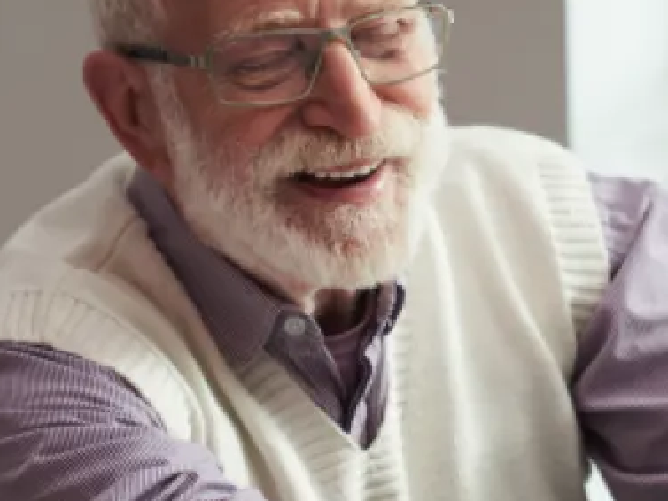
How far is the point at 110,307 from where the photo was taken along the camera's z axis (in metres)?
1.66

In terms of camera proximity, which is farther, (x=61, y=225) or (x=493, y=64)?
(x=493, y=64)

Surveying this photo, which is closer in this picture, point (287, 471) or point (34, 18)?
point (287, 471)

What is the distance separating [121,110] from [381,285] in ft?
0.90

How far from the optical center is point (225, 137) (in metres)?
1.76

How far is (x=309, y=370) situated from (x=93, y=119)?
4.49 ft

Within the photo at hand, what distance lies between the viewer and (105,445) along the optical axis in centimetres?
151

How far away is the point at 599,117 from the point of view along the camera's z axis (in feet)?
8.73

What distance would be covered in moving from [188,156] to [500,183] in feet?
0.98

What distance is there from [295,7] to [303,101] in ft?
0.26

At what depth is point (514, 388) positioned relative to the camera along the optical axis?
6.06 feet

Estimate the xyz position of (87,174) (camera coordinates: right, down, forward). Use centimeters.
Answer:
(-36, -11, 307)

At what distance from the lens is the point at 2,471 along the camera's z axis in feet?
5.11

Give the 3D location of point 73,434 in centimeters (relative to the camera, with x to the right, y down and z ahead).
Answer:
(-19, 13, 152)

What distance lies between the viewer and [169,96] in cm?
180

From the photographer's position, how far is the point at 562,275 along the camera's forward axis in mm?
1847

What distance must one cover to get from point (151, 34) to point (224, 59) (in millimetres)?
88

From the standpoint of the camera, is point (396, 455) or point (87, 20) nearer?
point (396, 455)

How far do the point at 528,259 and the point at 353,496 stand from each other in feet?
0.88

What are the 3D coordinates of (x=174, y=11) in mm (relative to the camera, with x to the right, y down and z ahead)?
(-135, -203, 1796)

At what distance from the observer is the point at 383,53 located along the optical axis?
1.77m
